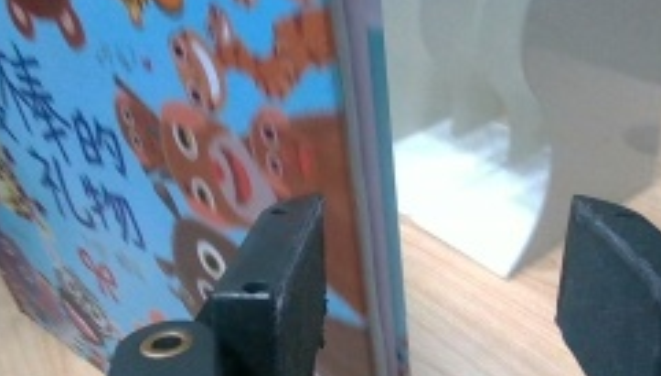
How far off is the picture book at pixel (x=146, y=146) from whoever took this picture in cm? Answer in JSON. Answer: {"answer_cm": 16.7}
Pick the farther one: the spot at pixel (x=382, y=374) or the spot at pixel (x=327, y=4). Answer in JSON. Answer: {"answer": "spot at pixel (x=382, y=374)"}
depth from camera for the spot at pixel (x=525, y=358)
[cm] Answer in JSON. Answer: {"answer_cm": 26.4}
